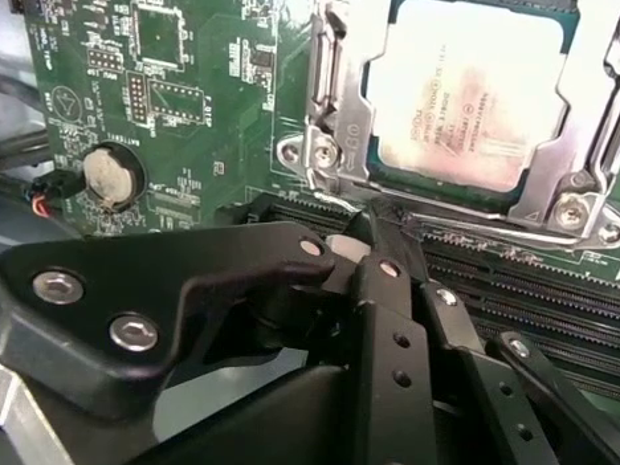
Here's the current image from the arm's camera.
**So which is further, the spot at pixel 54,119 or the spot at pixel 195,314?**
spot at pixel 54,119

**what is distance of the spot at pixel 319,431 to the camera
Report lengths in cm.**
7

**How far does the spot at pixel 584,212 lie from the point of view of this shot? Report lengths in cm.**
13

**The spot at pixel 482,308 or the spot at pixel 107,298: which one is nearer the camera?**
spot at pixel 107,298

